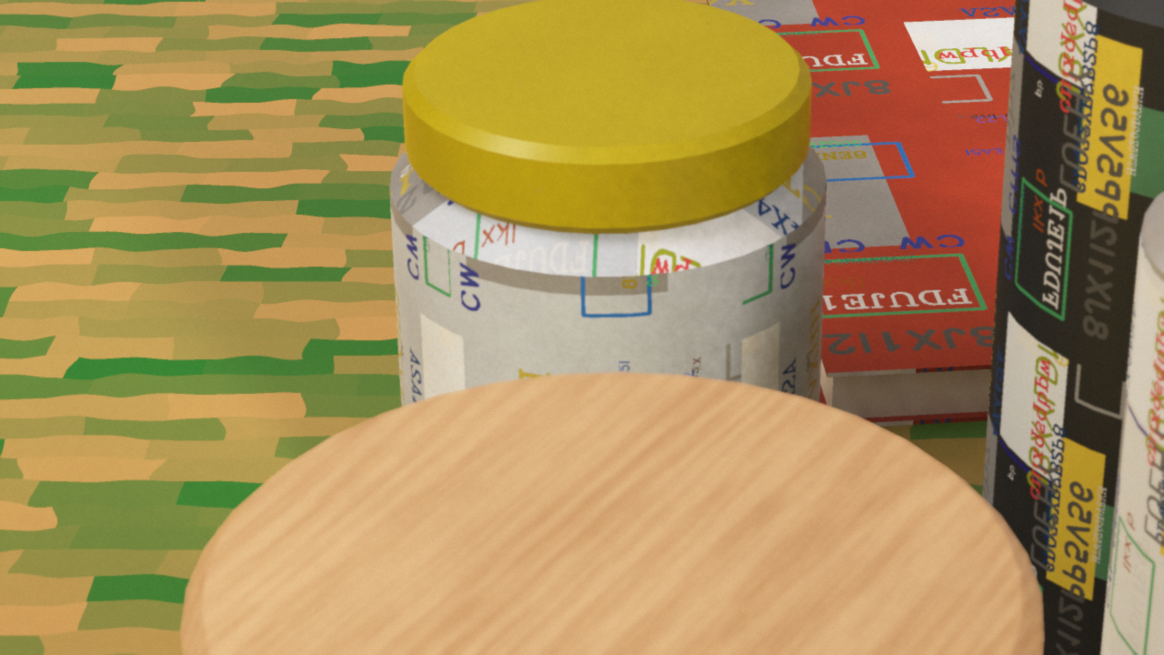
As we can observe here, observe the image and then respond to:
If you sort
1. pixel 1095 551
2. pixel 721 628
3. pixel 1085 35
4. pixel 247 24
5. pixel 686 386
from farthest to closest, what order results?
pixel 247 24
pixel 1095 551
pixel 1085 35
pixel 686 386
pixel 721 628

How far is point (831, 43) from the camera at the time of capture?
2.223ft

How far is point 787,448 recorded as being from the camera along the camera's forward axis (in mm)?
259

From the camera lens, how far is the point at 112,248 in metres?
0.611

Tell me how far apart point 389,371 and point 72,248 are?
0.314 ft

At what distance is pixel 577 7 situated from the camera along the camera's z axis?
0.468m

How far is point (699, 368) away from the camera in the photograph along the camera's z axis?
1.422ft

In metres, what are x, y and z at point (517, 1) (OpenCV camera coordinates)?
(-0.018, -0.090, 0.740)

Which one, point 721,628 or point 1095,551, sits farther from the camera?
point 1095,551

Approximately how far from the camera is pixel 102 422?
543mm

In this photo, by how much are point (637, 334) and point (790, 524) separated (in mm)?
181

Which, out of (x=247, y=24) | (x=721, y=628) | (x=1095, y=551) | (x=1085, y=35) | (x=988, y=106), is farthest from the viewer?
(x=247, y=24)

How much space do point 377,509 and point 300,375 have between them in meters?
0.311

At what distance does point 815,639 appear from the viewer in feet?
0.759

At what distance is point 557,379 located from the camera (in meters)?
0.272

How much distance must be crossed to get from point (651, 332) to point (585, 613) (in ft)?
0.637

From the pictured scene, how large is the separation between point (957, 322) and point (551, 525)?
311 millimetres

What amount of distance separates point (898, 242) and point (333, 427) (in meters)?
0.130

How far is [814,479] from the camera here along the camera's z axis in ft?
0.834

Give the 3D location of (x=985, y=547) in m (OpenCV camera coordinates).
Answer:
(0.036, 0.020, 0.244)

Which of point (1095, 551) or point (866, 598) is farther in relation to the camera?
point (1095, 551)

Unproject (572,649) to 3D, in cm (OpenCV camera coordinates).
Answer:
(-0.1, 2.8, 23.1)

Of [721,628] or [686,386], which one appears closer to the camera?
[721,628]
